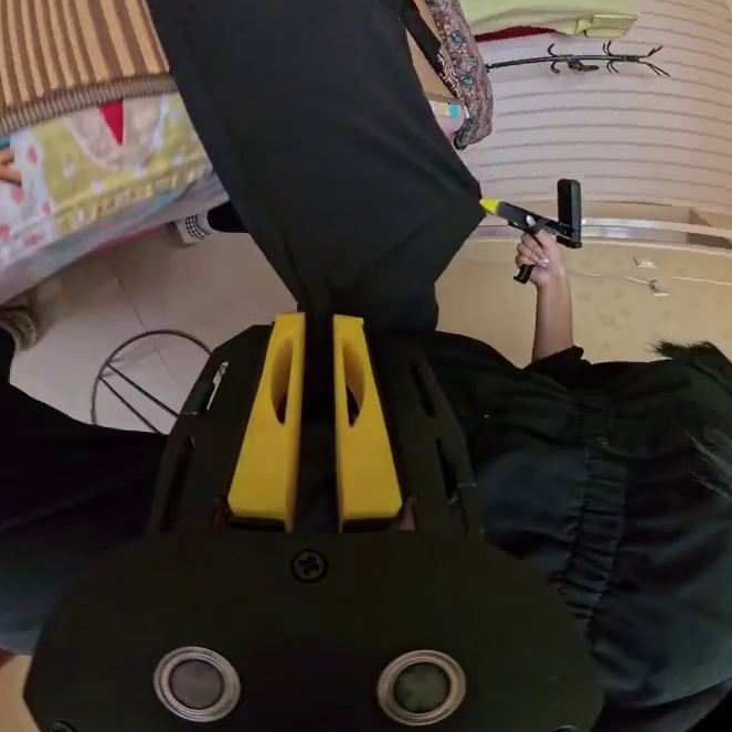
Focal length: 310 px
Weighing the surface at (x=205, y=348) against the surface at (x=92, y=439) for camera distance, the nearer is the surface at (x=92, y=439).
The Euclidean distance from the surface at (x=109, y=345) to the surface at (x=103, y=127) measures 76.6 cm.
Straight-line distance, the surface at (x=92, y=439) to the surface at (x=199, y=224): 65.9 cm.
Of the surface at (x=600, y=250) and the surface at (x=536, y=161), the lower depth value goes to the surface at (x=600, y=250).
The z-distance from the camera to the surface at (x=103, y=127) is 10.1 cm.
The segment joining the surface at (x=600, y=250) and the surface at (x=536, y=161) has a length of 114.1 cm.
